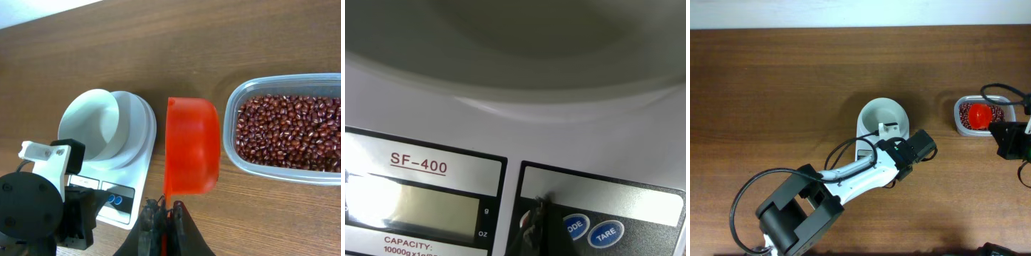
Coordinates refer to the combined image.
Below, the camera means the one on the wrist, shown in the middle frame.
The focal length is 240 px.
i need the depth for the blue TARE button located at <607, 234>
~10 cm

